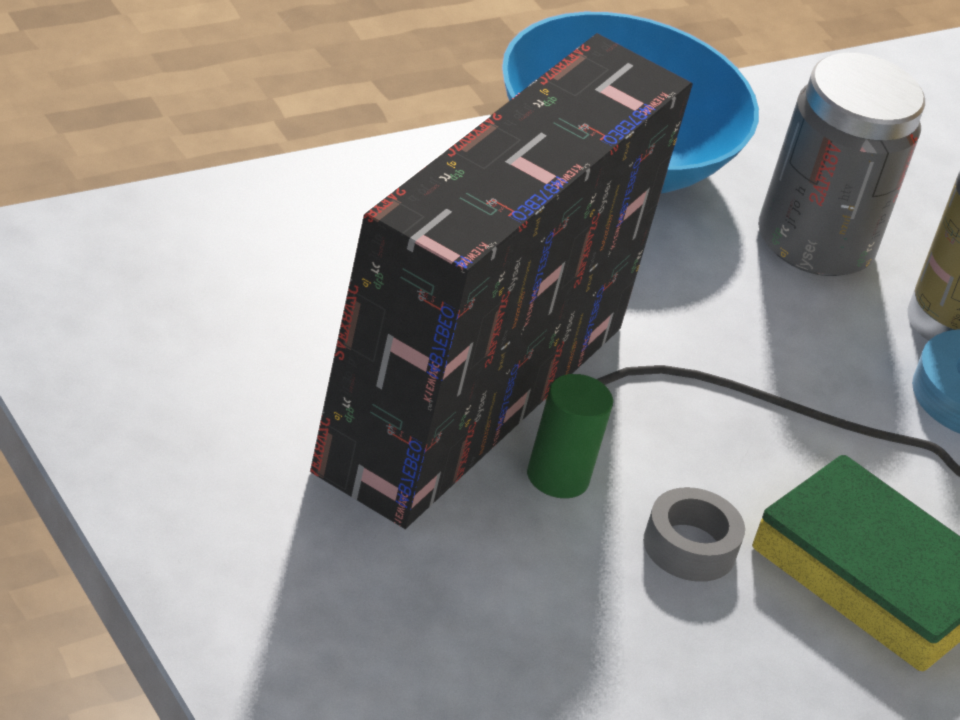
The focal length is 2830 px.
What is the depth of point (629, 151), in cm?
142.2
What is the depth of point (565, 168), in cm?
137.9
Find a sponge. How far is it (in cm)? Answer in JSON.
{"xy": [870, 558], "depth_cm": 142.2}
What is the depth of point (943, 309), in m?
1.59
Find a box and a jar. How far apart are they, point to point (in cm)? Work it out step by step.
Box: at (494, 276), depth ≈ 133.9 cm
Jar: at (842, 164), depth ≈ 158.0 cm
Gap in the image plane ≈ 20.8 cm
Depth gap = 158.0 - 133.9 = 24.1 cm
Distance = sqrt(gap in the image plane^2 + depth gap^2) = sqrt(20.8^2 + 24.1^2) = 31.8 cm
